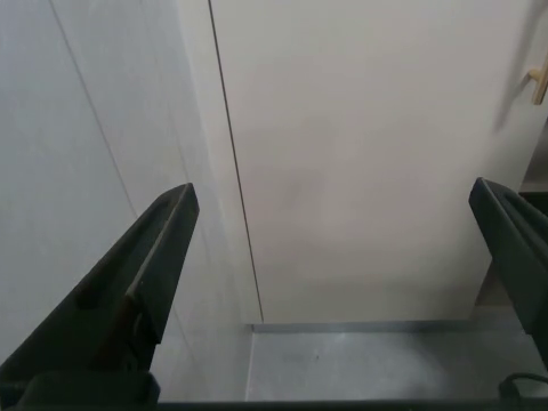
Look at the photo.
The depth of the spot at pixel (524, 63) is 0.41 metres.
From the lens, the spot at pixel (41, 217) is about 0.19 metres away.
The distance of the spot at pixel (524, 63) from the spot at pixel (372, 235) is about 0.30 metres.
Checking the spot at pixel (114, 146) against the spot at pixel (19, 57), the one with less depth is the spot at pixel (19, 57).
From the look of it, the spot at pixel (312, 224) is 0.56 metres from the camera.
From the look of it, the spot at pixel (372, 235) is 0.57 metres from the camera.
A straight line from the spot at pixel (41, 217) to the spot at pixel (325, 37) would be 0.33 metres long.
